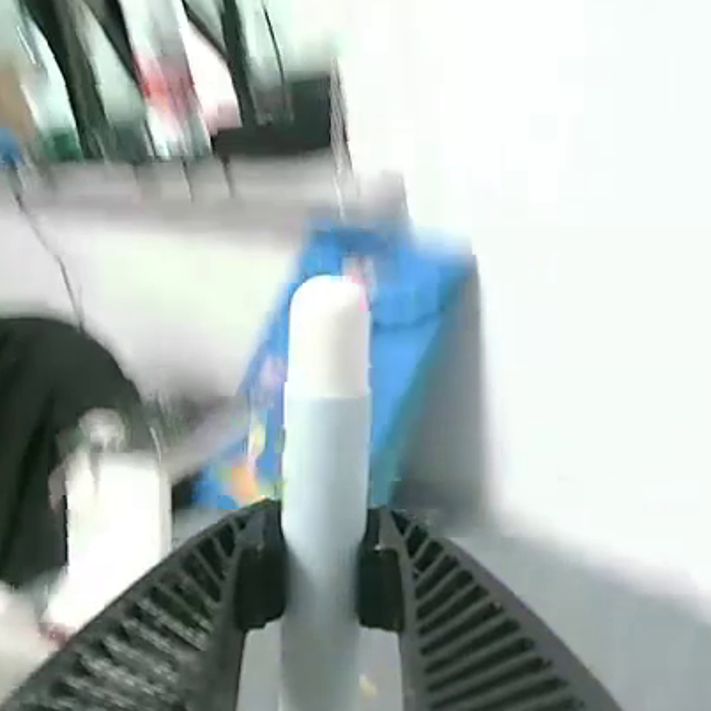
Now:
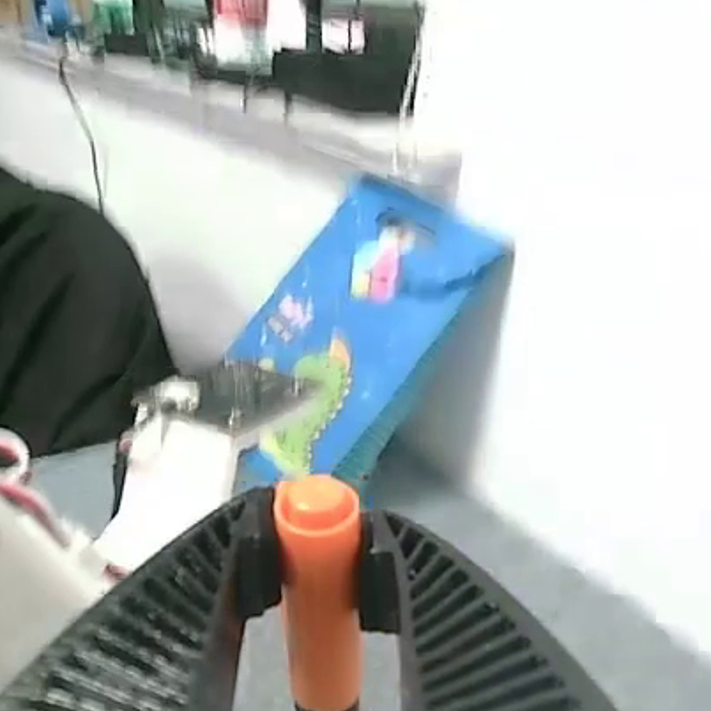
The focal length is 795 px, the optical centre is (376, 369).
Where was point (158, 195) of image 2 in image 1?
[131, 299]
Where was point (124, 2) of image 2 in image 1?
[68, 128]
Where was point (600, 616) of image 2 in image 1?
[639, 617]
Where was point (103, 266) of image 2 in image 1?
[84, 376]
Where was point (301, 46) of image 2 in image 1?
[237, 126]
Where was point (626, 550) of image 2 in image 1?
[652, 544]
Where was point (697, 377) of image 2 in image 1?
[677, 350]
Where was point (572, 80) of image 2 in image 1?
[488, 93]
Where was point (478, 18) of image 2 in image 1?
[389, 57]
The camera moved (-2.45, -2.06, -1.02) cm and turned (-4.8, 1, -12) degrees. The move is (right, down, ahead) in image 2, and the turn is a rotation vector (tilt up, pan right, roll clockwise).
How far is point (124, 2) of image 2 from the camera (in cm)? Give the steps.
In image 1: (68, 128)
Lens distortion: small
With the camera's turn undone = (68, 128) rotated by (4.8, -1, 12) degrees = (108, -12)
Disparity in x = 108 - 124 = -16 px
Pixels from centre = 108 - 376 = -268 px
Depth = (focal length * move right - pixels from centre * move ahead) / disparity = (795 * (-2.45) - (-268) * (-1.02)) / (-16) = (-1947.75 - 273.36) / (-16) = -2221.11 / (-16) = 138.8 cm
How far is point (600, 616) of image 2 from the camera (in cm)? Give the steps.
In image 1: (639, 617)
Lens distortion: small
With the camera's turn undone = (639, 617) rotated by (4.8, -1, 12) degrees = (569, 591)
Disparity in x = 569 - 600 = -31 px
Pixels from centre = 569 - 376 = 193 px
Depth = (focal length * move right - pixels from centre * move ahead) / disparity = (795 * (-2.45) - 193 * (-1.02)) / (-31) = (-1947.75 - (-196.86)) / (-31) = -1750.89 / (-31) = 56.5 cm
